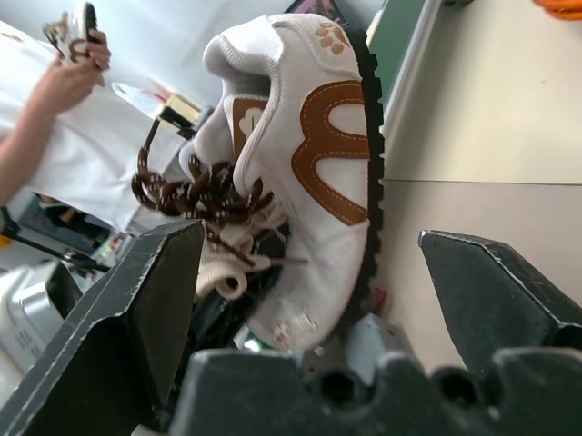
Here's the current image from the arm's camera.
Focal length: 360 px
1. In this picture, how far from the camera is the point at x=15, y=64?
34.1 inches
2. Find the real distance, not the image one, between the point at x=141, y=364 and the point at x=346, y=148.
4.9 inches
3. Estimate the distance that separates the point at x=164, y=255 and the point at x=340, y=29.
5.3 inches
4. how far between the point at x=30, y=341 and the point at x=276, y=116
5.1 inches
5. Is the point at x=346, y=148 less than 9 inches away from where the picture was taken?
Yes
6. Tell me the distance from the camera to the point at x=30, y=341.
5.3 inches
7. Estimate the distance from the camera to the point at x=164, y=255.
2.8 inches
